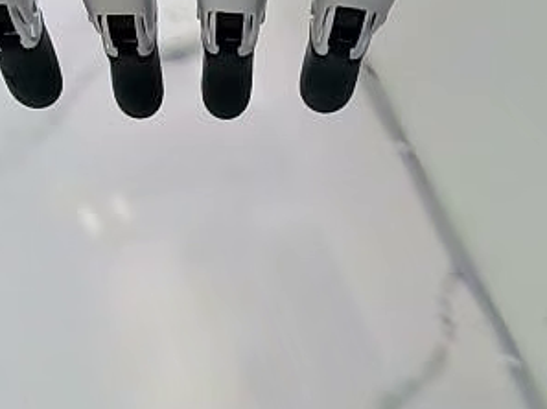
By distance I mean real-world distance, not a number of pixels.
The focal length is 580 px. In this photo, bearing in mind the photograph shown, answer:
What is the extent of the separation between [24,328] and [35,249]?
0.228 feet

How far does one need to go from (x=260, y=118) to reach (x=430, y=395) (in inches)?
11.16

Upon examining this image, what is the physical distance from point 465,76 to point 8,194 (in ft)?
1.449

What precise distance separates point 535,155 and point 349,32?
42.2 centimetres

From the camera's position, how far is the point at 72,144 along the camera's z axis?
1.803ft

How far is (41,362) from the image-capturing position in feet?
1.554

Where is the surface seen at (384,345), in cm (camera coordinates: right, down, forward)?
(9.1, 11.6, 50.7)

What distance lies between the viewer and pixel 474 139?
54.3 centimetres

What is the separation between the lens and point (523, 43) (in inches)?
20.45

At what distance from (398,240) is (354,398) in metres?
0.141

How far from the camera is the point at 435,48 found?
57.6 cm

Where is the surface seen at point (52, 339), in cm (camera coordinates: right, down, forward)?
(-18.4, 11.2, 48.2)

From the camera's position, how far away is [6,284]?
0.499m

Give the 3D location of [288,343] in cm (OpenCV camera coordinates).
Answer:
(1.1, 11.5, 49.9)

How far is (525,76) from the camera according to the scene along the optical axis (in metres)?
0.521

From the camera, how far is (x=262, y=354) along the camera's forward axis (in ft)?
1.619

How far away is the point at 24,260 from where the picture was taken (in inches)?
19.99
